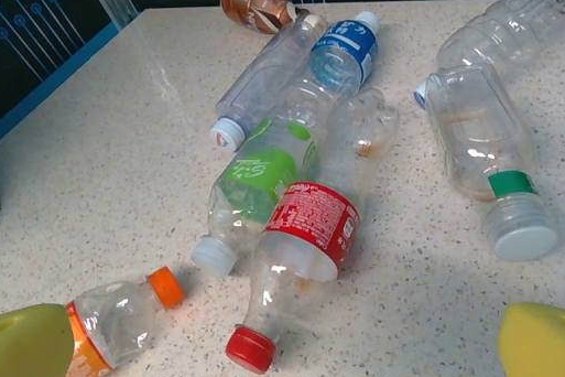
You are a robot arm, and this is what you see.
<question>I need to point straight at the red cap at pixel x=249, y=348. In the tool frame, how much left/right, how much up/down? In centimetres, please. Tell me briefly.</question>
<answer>Move 1.9 centimetres left and 14.5 centimetres down.</answer>
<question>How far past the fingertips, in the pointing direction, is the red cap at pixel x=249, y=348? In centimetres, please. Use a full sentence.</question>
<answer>For the fingertips to be even with the red cap at pixel x=249, y=348, the arm must advance 11.8 centimetres.</answer>
